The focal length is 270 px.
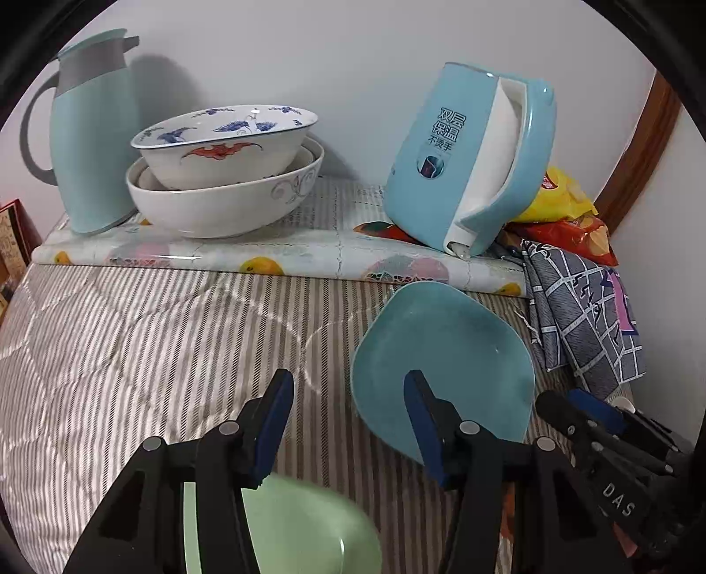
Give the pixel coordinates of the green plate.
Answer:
(299, 526)

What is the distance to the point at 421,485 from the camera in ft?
0.49

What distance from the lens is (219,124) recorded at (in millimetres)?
240

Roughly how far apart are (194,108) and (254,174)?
7.92 inches

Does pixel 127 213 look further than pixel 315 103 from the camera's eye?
No

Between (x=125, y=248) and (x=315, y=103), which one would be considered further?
(x=315, y=103)

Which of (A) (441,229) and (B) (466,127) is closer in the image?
(B) (466,127)

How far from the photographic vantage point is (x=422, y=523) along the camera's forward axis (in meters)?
0.13

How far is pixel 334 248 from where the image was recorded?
221mm

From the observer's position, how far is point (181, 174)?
154 mm

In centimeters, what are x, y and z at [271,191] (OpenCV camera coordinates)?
(-5.6, -8.3, 17.7)

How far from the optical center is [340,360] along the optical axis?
194mm

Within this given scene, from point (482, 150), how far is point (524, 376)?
19.5 cm

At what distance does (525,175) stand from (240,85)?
1.049 ft

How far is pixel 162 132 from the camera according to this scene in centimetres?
18.9

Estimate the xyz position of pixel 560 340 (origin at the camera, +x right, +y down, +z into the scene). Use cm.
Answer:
(21.6, 3.4, 21.4)

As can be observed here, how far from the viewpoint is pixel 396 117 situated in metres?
0.28

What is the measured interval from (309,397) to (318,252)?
11.3 cm
